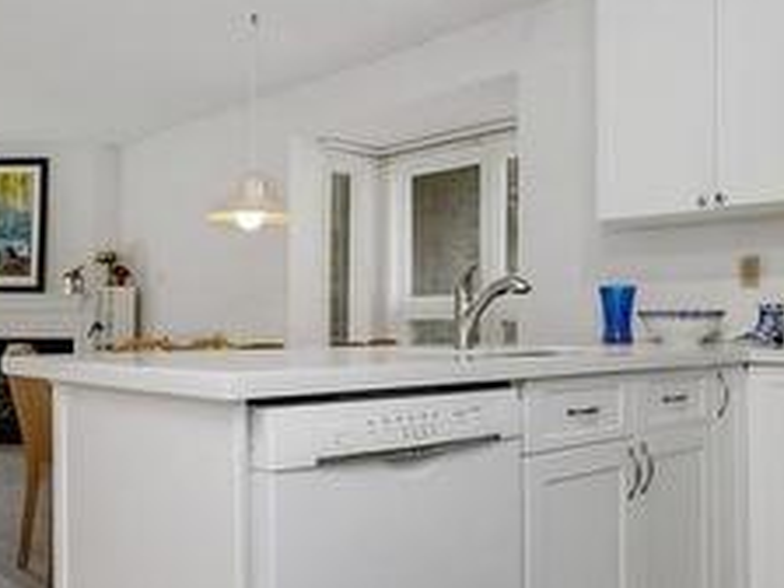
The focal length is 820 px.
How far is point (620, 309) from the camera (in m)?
2.885
